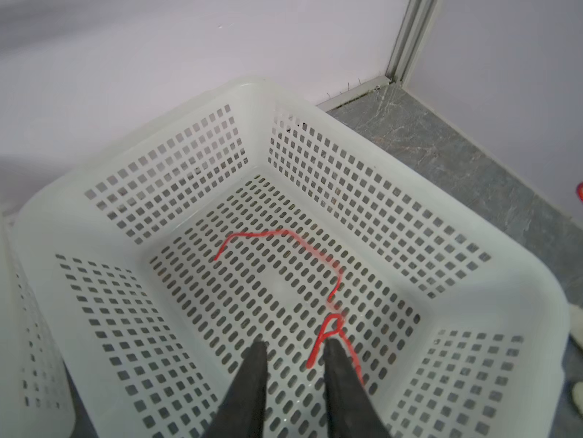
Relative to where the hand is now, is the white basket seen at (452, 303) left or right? right
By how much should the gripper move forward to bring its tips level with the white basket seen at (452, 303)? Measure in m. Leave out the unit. 0.106
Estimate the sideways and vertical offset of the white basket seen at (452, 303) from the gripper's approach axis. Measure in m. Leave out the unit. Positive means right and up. [0.151, -0.082]
